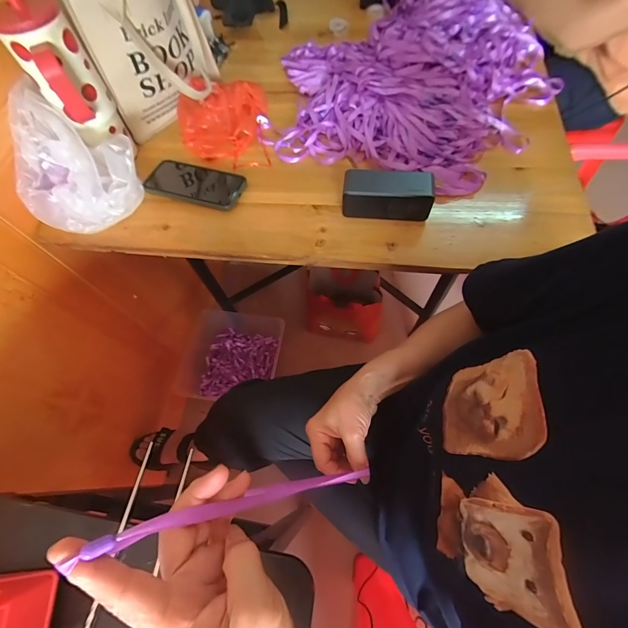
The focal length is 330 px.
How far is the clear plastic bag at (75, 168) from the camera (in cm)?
49.6
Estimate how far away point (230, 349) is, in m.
1.058
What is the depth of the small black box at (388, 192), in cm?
48.7
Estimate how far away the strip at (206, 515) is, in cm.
27.3
